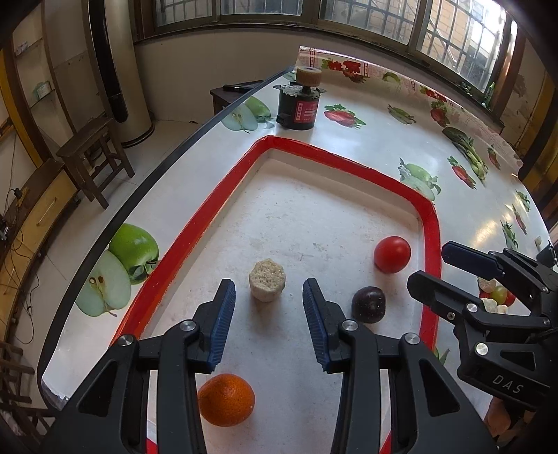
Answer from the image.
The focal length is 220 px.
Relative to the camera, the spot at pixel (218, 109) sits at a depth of 107.9 cm.
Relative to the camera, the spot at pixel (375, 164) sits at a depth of 25.5 cm.
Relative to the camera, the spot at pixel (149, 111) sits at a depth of 160.8 cm.
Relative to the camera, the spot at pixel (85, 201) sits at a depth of 114.0 cm.
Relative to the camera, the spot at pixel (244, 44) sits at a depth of 98.0 cm.
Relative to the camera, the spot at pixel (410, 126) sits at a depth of 35.1 cm.
